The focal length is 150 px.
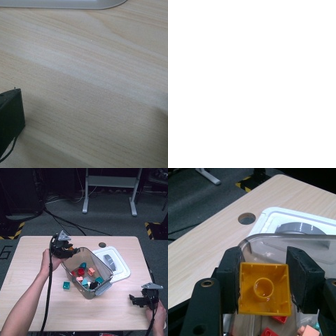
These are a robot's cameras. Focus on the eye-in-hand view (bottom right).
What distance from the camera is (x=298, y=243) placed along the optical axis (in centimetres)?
21.1

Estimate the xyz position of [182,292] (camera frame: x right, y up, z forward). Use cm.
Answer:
(-14.1, -8.2, 30.8)

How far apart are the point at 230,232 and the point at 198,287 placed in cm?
34.1

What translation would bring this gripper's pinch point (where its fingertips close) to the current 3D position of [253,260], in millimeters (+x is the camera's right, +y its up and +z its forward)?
(-7, -6, 119)

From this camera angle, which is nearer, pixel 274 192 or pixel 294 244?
pixel 294 244

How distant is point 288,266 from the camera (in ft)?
0.322

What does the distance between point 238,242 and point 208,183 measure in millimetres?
1641

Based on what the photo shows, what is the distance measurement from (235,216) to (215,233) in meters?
0.079

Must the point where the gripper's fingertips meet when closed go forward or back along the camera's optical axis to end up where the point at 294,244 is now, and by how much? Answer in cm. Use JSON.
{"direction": "forward", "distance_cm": 9.9}

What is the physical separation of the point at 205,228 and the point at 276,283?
354mm

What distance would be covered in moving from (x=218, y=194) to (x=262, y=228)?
1393 millimetres

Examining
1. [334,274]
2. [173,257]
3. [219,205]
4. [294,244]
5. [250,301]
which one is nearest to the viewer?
[250,301]

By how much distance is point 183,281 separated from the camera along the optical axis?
32.2 centimetres

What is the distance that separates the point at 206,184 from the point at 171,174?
1.934 ft

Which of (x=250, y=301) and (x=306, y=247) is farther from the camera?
(x=306, y=247)

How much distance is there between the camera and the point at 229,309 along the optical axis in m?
0.080

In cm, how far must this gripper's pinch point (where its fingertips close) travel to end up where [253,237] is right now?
10.1

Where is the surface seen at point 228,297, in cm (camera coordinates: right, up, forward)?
(-1.2, -2.4, 7.8)

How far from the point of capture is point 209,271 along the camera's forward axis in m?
0.333

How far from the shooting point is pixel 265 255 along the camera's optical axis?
0.758ft

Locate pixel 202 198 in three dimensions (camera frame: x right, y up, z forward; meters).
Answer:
(-0.516, 0.560, 1.580)

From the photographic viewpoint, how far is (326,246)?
212mm

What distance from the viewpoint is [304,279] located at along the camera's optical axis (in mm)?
77

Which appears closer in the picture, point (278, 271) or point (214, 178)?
point (278, 271)

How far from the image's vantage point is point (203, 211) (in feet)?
4.773

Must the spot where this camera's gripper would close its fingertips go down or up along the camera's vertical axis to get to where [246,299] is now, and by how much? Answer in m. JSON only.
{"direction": "down", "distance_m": 0.022}

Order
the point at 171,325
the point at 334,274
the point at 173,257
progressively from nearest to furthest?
the point at 171,325 < the point at 334,274 < the point at 173,257
